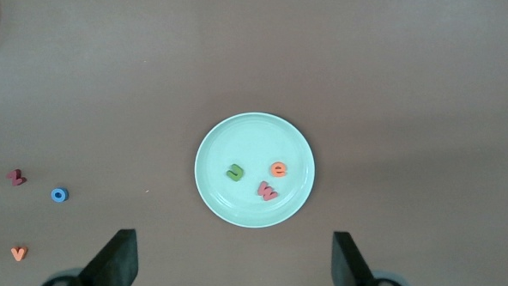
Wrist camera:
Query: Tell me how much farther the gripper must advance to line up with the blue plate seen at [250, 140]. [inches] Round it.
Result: The blue plate seen at [250, 140] lies ahead of the gripper tips, along the gripper axis, by 15in.
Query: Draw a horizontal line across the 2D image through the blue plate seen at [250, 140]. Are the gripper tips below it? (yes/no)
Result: Yes.
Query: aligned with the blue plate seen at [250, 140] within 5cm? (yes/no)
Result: Yes
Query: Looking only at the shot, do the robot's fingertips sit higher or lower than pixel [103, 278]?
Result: The robot's fingertips are higher in the shot.
